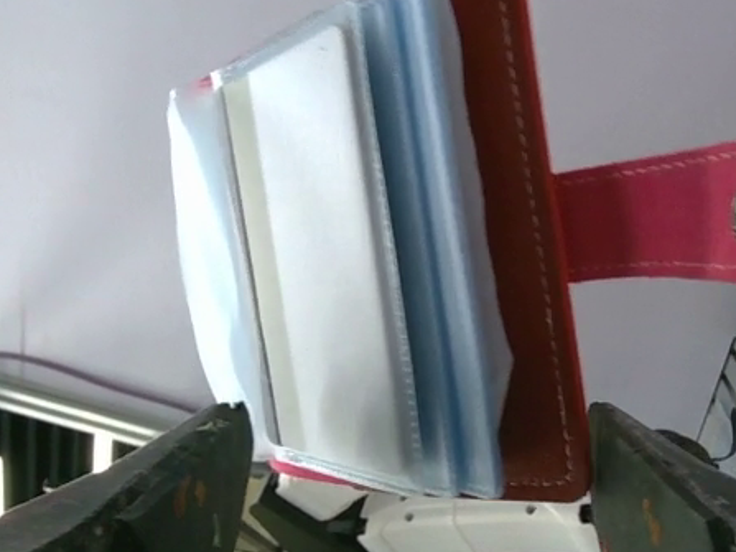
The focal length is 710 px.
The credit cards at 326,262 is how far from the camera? 14.3 centimetres, roughly.
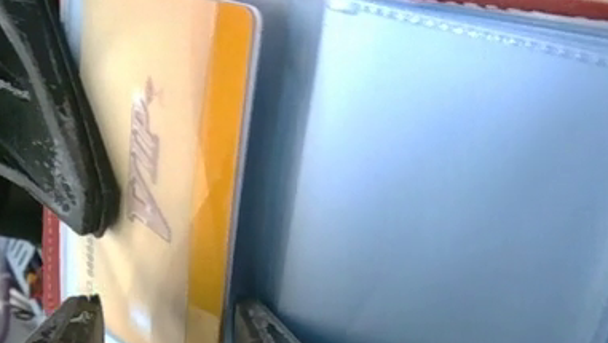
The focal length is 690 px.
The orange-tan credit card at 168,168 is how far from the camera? 14.0 centimetres, roughly.
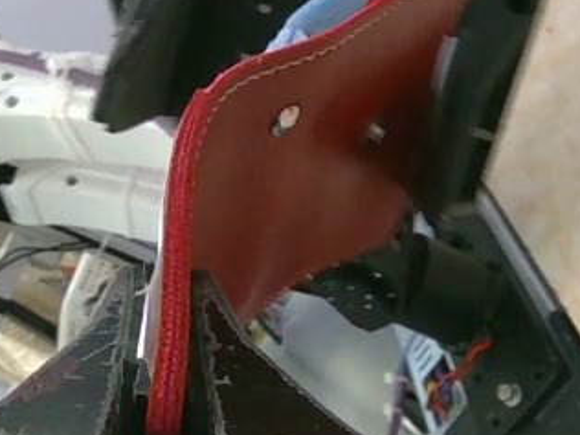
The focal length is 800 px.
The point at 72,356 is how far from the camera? 9.7 centimetres, roughly.
